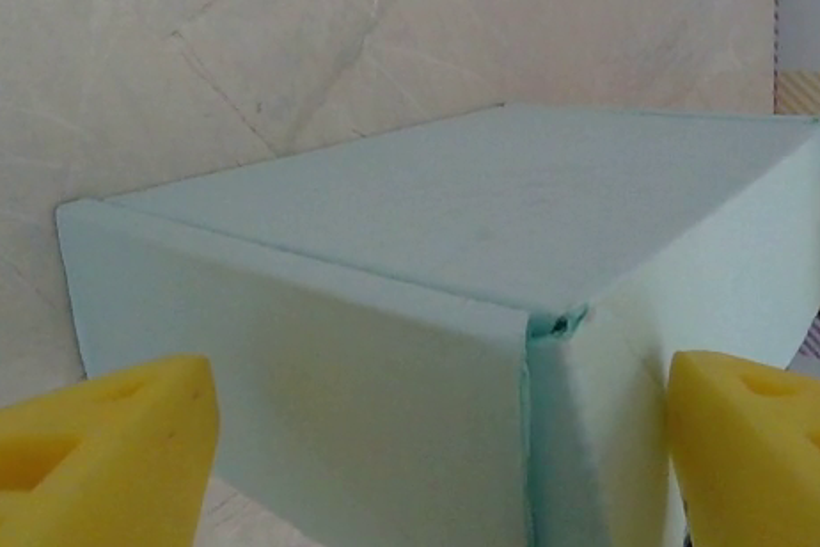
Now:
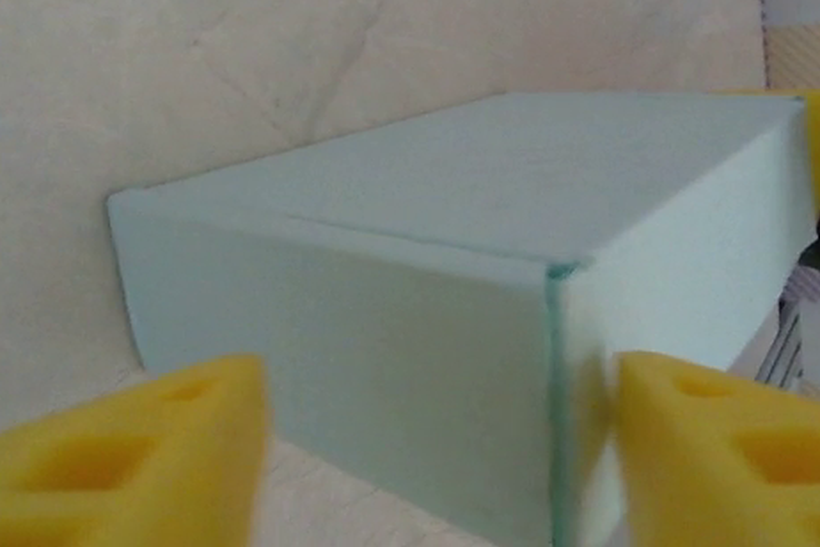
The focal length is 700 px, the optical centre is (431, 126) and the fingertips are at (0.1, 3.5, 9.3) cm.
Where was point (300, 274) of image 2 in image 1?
[260, 307]
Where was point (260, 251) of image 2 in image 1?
[217, 275]
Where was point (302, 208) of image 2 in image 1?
[270, 230]
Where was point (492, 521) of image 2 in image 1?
out of view
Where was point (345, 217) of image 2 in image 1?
[317, 245]
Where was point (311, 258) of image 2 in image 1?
[273, 291]
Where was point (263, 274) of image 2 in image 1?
[218, 302]
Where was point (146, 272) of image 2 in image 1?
[92, 284]
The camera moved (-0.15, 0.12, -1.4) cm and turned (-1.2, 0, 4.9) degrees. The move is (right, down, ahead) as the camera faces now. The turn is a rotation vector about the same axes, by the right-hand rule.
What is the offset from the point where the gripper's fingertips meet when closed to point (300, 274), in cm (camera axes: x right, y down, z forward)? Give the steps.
Match in image 1: (260, 307)
Lens distortion: small
Corrected for the turn = (260, 307) rotated by (1.2, 0, -4.9) degrees = (276, 305)
Disparity in y = 305 − 274 = 31 px
Pixels from centre = 305 − 126 = 179 px
Depth = (focal length × move down − pixels from centre × move ahead) / disparity = (700 × 0.12 − 179 × (-1.4)) / 31 = (84 − (-250.6)) / 31 = 334.6 / 31 = 10.8 cm
Right of the camera = (x − centre x) × depth / focal length = (300 − 431) × 10.8 / 700 = -2.0 cm
Down from the camera = (y − centre y) × depth / focal length = (274 − 126) × 10.8 / 700 = 2.3 cm
Offset = (right, down, depth) − fingertips = (-2.0, 2.3, 10.8) − (0.1, 3.5, 9.3) = (-2.1, -1.2, 1.5) cm
Would closing now pinch that exact spot? no
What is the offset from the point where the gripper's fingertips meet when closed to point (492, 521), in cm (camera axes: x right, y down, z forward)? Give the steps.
Match in image 1: out of view, so can't triangulate
Depth ≈ 9.4 cm
Right of the camera = (x − centre x) × depth / focal length = (492 − 431) × 9.4 / 700 = 0.8 cm
Down from the camera = (y − centre y) × depth / focal length = (521 − 126) × 9.4 / 700 = 5.3 cm
Offset = (right, down, depth) − fingertips = (0.8, 5.3, 9.4) − (0.1, 3.5, 9.3) = (0.7, 1.8, 0.1) cm
Would closing now pinch that exact spot? maybe
